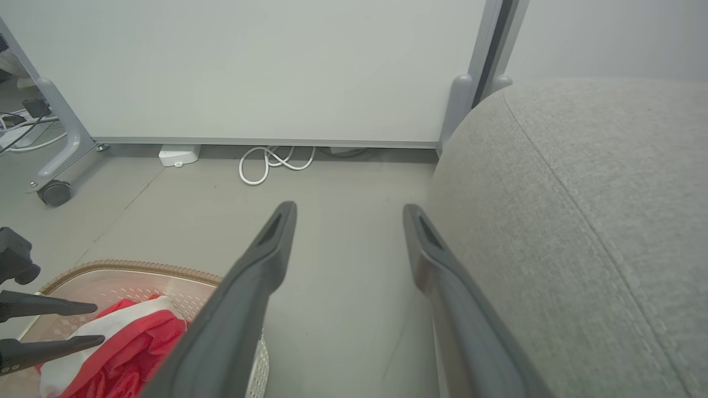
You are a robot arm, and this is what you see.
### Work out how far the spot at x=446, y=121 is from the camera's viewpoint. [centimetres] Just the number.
62.6

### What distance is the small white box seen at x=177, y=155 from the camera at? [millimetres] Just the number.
735

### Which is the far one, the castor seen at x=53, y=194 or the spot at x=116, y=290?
castor seen at x=53, y=194

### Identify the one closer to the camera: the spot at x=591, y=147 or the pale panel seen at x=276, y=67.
spot at x=591, y=147

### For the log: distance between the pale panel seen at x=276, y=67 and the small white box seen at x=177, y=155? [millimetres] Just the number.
395

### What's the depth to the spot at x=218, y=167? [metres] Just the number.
0.736

